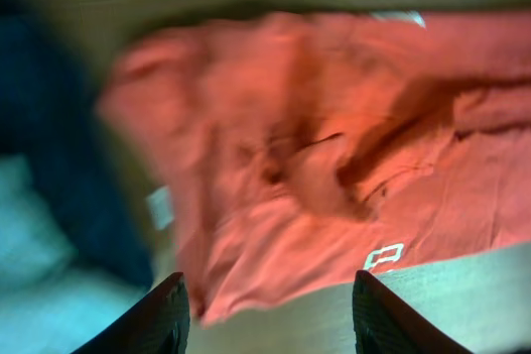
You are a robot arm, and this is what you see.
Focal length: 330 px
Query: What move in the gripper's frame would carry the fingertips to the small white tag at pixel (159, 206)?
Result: Left: 93 millimeters / down: 70 millimeters / forward: 158 millimeters
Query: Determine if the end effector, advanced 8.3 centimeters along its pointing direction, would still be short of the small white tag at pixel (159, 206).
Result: Yes
